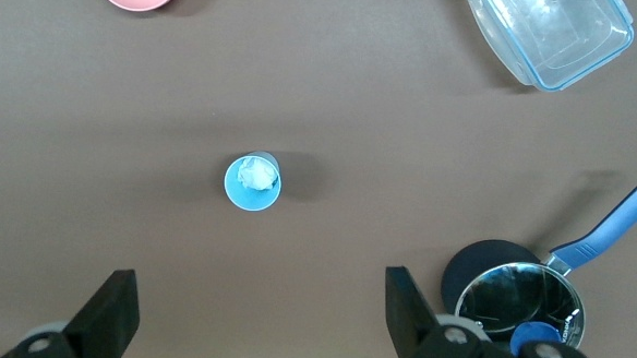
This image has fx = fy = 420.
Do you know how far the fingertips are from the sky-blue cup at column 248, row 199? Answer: approx 44.6 centimeters
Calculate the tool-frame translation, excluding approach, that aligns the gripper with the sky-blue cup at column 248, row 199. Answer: left 4.6 centimeters, down 10.4 centimeters
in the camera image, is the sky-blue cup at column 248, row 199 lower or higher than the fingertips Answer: higher
